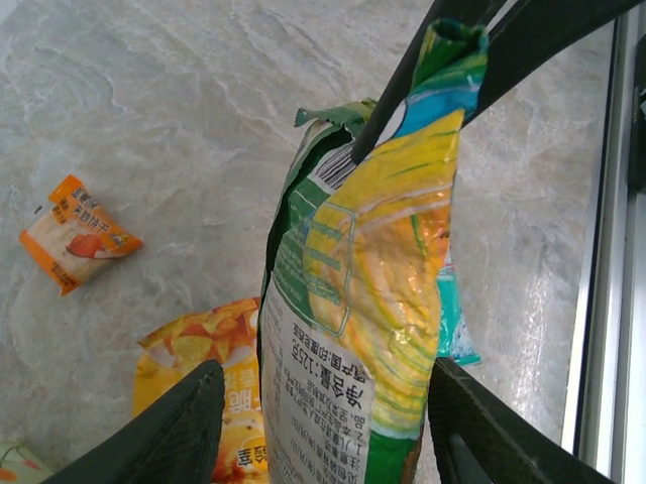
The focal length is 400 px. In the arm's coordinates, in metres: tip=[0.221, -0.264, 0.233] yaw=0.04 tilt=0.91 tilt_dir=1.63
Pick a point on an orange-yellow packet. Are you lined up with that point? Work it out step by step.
Orange-yellow packet: pixel (75, 239)
Spot straight below the gripper: (327, 380)
Gap right in the image ≈ -0.226 m
Gap up in the image ≈ 0.138 m
Image right, in the arm's axes = (cos(yaw), sin(yaw)) = (cos(0.04), sin(0.04)) = (0.999, 0.040)
Image up, in the arm's axes = (-sin(yaw), cos(yaw)) = (-0.040, 0.999)
Move = gap right × image right + gap up × image up = -0.226 × (0.999, 0.040) + 0.138 × (-0.040, 0.999) = (-0.231, 0.129) m
Target = tip + move = (0.221, -0.264) + (-0.231, 0.129) = (-0.010, -0.135) m
Distance to move = √((-0.231)² + 0.129²) = 0.265 m
Lined up (within 0.02 m)? 0.265 ≥ 0.02, so no
